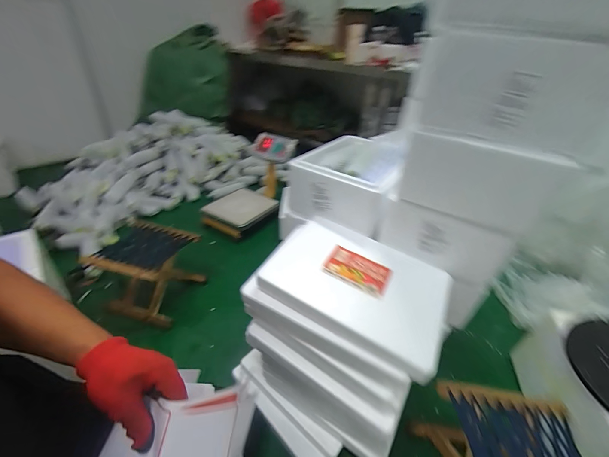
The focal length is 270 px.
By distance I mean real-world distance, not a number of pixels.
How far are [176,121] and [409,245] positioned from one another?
1711 mm

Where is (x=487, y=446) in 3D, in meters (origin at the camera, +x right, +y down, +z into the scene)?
(0.365, 0.433, 0.544)

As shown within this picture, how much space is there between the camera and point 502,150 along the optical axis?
0.473m

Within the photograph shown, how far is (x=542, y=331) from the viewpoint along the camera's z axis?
35.47 inches

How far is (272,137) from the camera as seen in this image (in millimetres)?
1549

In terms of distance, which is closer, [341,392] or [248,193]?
[341,392]

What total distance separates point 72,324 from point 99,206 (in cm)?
133.6

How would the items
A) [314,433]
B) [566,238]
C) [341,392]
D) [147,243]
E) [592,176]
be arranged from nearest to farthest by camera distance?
[592,176] → [341,392] → [314,433] → [147,243] → [566,238]

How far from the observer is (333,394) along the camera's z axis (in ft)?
1.792

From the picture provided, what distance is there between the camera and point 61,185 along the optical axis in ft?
4.997

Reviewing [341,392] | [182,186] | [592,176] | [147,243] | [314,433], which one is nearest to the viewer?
[592,176]

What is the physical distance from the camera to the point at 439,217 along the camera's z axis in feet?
1.874

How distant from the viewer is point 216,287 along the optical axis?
1147 millimetres

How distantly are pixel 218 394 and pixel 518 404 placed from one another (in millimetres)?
678

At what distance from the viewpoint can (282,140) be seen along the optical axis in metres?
1.530

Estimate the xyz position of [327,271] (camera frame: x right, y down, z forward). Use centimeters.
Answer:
(4.8, 8.8, 56.3)

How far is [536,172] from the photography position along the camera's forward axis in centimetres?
46.0

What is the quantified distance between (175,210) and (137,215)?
19.8 cm

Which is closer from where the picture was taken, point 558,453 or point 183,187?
point 558,453

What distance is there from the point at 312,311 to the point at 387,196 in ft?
0.989

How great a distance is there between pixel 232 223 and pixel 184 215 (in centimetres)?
28.3

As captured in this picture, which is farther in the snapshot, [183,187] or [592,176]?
[183,187]

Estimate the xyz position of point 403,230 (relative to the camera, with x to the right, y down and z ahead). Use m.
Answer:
(0.223, 0.005, 0.617)
